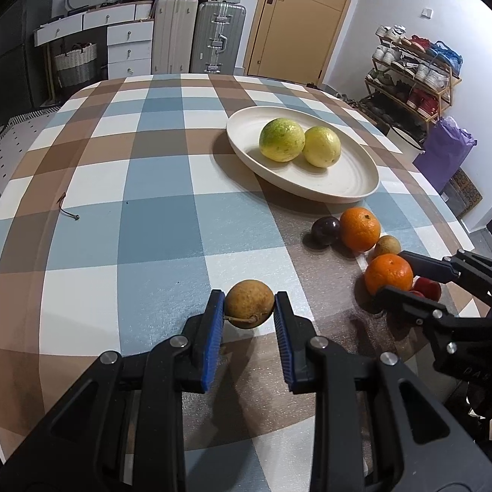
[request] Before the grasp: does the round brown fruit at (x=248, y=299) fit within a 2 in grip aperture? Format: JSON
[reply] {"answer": true}
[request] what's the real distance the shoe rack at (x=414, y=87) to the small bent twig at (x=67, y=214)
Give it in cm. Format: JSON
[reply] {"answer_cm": 179.3}
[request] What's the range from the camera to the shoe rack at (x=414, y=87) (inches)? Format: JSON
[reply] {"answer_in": 39.3}
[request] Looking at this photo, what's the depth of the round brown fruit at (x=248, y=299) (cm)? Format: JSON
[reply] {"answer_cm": 10.9}
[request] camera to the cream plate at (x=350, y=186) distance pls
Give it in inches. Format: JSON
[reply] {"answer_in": 10.1}
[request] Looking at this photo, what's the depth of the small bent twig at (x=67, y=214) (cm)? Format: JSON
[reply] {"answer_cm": 15.9}
